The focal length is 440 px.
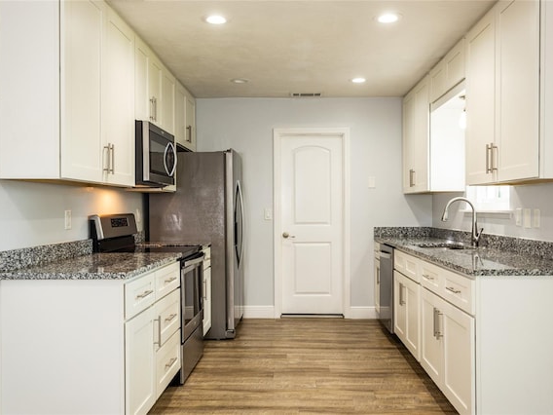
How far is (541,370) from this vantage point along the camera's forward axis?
2.09 metres

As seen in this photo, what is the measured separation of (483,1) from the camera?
250cm

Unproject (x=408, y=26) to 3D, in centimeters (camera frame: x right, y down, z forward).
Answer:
(86, -118, 287)

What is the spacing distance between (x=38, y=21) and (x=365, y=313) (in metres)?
3.91

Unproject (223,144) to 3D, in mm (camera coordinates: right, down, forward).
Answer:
(-569, -676, 4786)

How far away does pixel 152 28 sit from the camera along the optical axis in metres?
2.96

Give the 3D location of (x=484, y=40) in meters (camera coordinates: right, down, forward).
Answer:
(1.27, -1.02, 2.66)

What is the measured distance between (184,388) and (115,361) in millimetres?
1010

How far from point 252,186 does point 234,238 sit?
2.76ft

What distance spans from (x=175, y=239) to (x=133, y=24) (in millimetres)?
1843

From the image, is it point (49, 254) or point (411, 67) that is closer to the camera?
point (49, 254)

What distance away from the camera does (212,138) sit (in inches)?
189

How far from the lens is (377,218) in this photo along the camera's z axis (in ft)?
15.6

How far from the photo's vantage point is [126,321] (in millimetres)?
2152

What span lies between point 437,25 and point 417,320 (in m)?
2.01

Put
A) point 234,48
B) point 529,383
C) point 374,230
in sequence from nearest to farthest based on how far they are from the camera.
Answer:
point 529,383 < point 234,48 < point 374,230

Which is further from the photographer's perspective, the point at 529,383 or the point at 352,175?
the point at 352,175

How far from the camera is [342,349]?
374cm

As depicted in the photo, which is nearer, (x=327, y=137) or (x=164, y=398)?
(x=164, y=398)

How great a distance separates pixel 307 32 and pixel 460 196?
1.98 m

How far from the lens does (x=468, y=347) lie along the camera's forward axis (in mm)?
2178

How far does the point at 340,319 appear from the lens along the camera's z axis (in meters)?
4.72

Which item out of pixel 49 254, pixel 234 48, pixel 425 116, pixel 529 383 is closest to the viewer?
pixel 529 383
